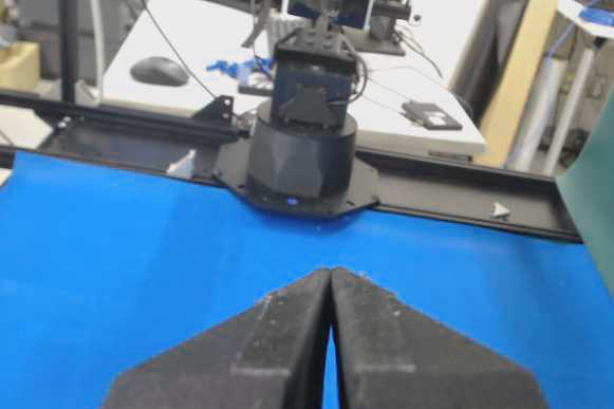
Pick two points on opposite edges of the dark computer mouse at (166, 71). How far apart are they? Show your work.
True size ≈ 9.2 cm
Edge pixels: (130, 67), (187, 74)
Size in pixels = sqrt((187 - 130)^2 + (74 - 67)^2) = 57 px
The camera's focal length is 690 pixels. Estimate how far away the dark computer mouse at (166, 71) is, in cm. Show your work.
Distance from the camera = focal length * true size / size in pixels = 690 * 9.2 / 57 = 111.4 cm
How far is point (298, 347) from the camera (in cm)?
10.1
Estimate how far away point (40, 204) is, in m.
0.696
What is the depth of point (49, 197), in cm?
71.0
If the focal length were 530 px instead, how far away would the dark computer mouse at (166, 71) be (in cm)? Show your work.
Distance from the camera = focal length * true size / size in pixels = 530 * 9.2 / 57 = 85.5 cm
